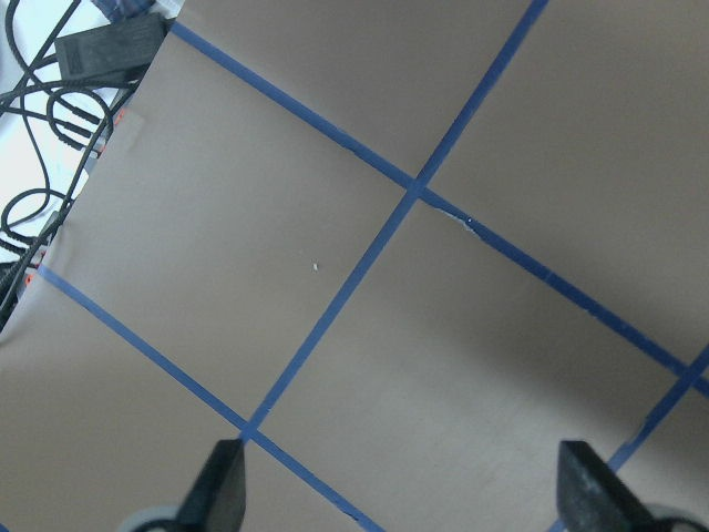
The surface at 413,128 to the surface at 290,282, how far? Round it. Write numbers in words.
Sixteen centimetres.
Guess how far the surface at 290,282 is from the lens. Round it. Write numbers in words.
Forty-three centimetres.
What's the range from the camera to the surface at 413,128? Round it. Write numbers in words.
Forty-one centimetres.
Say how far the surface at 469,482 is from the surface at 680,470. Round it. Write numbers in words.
Sixteen centimetres.
